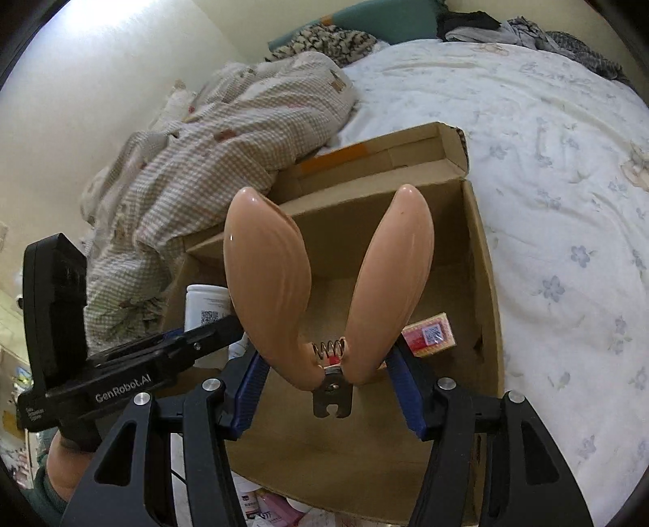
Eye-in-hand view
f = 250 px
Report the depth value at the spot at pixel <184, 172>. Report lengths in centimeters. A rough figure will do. Its depth is about 25 centimeters.
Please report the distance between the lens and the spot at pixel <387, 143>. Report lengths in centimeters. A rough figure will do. It's roughly 28 centimeters from the lens.
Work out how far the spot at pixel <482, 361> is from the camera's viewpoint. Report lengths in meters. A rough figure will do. Approximately 0.16 meters.
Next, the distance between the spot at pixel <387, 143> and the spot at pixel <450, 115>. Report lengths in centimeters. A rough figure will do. That's roughly 14 centimeters.
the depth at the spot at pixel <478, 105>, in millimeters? It's about 278 millimeters away.
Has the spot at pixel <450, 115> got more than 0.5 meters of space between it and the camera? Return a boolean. false
